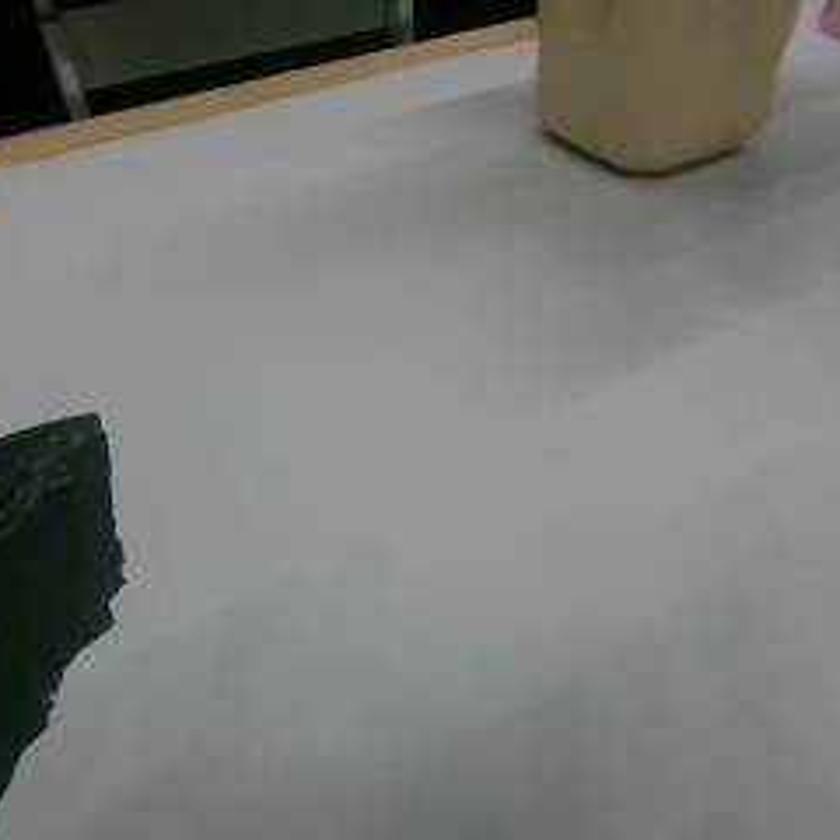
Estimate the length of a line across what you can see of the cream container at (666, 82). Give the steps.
True span: about 9.7 cm
Opposite edges: (537, 87), (775, 87)
Span in pixels = 775 - 537 = 238 px
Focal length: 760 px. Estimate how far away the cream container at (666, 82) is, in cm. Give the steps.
Depth = focal length * true span / span in pixels = 760 * 9.7 / 238 = 31.0 cm
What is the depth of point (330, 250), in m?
0.284
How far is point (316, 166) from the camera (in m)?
0.338
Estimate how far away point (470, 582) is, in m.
0.172
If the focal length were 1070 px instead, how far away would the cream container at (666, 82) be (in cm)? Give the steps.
Depth = focal length * true span / span in pixels = 1070 * 9.7 / 238 = 43.6 cm
